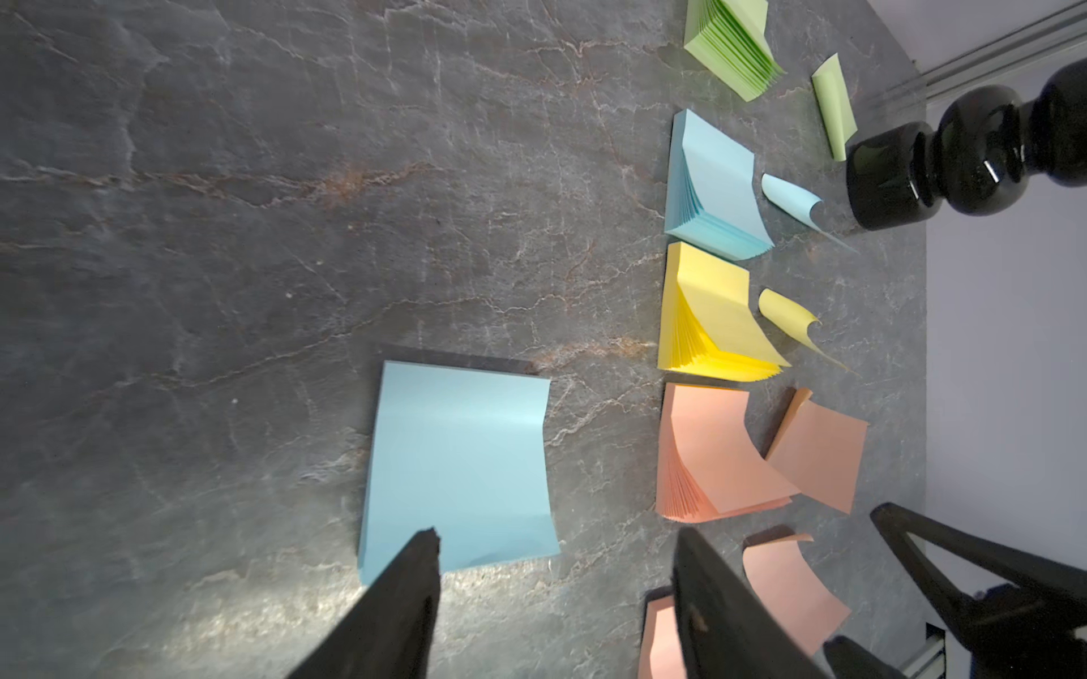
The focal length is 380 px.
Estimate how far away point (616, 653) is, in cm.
21.8
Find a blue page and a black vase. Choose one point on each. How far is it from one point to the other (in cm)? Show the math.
Blue page: pixel (458, 475), depth ≈ 16.7 cm
Black vase: pixel (998, 140), depth ≈ 30.9 cm
Gap across the image ≈ 45.4 cm
Depth gap = 30.9 − 16.7 = 14.2 cm
Total distance = √(gap across the image² + depth gap²) = √(45.4² + 14.2²) = 47.6 cm
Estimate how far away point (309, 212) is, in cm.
14.8
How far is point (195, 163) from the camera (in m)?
0.13
